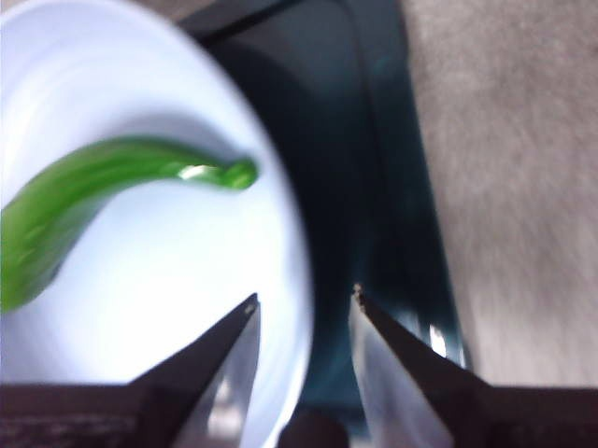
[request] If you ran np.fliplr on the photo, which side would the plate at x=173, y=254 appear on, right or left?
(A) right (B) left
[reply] (A) right
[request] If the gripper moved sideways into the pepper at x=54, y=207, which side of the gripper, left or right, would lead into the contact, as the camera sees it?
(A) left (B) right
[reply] (A) left
